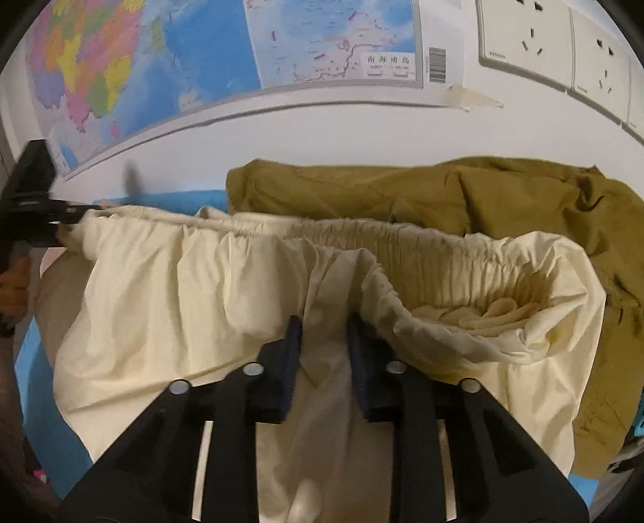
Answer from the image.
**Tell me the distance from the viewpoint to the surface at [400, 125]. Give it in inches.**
Maybe 6.8in.

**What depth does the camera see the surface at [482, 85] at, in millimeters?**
The camera is 120mm from the surface at [482, 85].

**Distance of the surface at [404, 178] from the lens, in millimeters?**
146mm from the camera.

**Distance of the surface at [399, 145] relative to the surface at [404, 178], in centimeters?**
Roughly 5.9cm in a straight line.

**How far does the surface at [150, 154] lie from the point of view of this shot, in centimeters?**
26.3cm, roughly.

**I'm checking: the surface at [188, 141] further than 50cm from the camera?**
No

